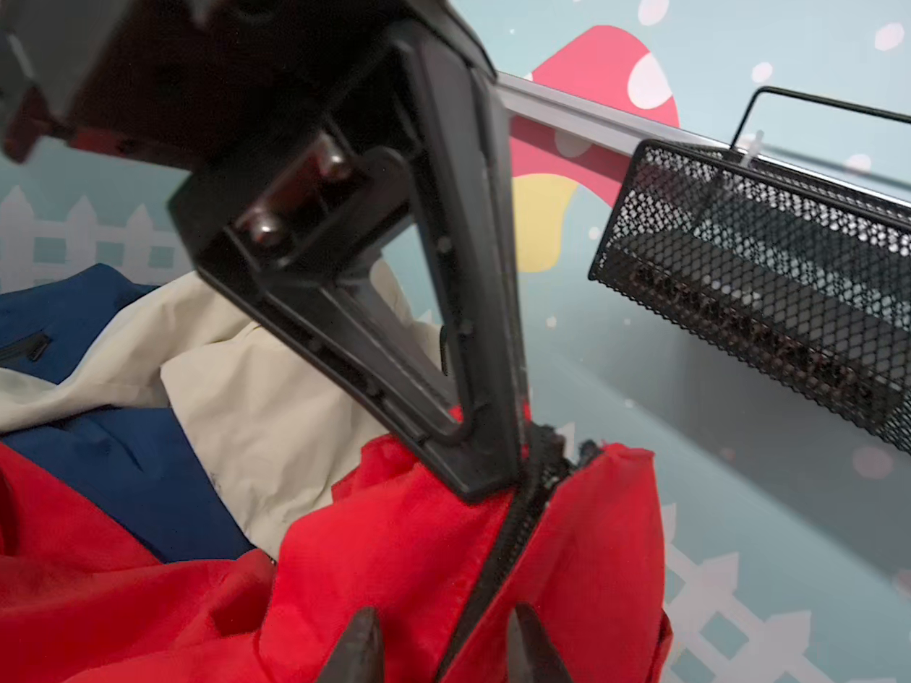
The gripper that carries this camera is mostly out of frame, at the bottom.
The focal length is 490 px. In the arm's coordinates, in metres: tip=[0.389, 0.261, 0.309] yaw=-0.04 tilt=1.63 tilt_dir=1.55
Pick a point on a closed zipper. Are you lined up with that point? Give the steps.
Closed zipper: at (507, 540)
Where the gripper would land, going straight down: (439, 666)
Error right in the image ≈ 0.006 m
Error up in the image ≈ 0.013 m
Image right, in the arm's axes = (cos(yaw), sin(yaw)) = (cos(-0.04), sin(-0.04)) = (0.999, -0.040)
Image up, in the arm's axes = (-sin(yaw), cos(yaw)) = (0.040, 0.999)
Move = error right × image right + error up × image up = 0.006 × (0.999, -0.040) + 0.013 × (0.040, 0.999) = (0.007, 0.013) m
New position = tip + move = (0.389, 0.261) + (0.007, 0.013) = (0.396, 0.274) m
Distance to move = √(0.007² + 0.013²) = 0.015 m
Lined up (within 0.02 m)? 0.015 < 0.02, so yes
